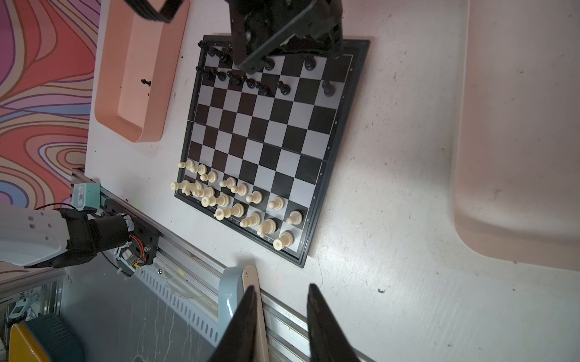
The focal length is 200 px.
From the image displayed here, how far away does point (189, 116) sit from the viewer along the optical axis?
33.4cm

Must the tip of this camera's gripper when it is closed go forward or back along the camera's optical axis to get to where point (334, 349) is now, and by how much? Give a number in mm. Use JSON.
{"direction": "back", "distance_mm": 35}

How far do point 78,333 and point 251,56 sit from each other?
0.85 meters

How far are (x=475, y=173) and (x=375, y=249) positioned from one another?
11.6 cm

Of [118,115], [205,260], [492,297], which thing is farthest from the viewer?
[118,115]

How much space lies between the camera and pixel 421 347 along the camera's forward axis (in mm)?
213

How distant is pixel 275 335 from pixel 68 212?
1.282ft

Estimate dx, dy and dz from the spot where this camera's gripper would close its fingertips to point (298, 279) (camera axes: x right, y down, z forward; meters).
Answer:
(0.026, 0.075, 0.180)

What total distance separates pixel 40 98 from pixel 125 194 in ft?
1.07

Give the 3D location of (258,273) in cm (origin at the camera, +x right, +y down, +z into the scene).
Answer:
(-3.2, 13.0, 30.3)

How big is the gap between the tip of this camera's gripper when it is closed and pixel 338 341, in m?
0.04

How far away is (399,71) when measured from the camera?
0.22 m

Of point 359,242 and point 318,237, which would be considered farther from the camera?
point 318,237

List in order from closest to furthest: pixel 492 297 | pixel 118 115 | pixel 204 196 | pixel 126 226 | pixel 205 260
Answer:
pixel 492 297 < pixel 204 196 < pixel 205 260 < pixel 126 226 < pixel 118 115

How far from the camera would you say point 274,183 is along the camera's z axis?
26.4cm

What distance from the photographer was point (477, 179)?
188 millimetres

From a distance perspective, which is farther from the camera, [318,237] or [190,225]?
[190,225]

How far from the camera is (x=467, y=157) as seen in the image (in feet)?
0.63

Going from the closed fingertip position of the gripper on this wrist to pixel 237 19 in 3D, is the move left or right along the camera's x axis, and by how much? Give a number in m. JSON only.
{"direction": "left", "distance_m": 0.027}

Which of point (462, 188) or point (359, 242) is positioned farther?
point (359, 242)

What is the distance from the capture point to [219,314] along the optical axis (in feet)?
0.88

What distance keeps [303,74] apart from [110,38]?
44.0 centimetres

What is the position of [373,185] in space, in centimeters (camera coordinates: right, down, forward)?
(10.6, 0.6, 23.0)

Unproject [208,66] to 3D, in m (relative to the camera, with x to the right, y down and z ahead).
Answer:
(-0.109, -0.165, 0.313)

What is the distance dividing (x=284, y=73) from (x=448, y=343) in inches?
12.88

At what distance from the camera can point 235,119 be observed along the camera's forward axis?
0.29 m

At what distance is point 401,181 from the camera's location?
0.716ft
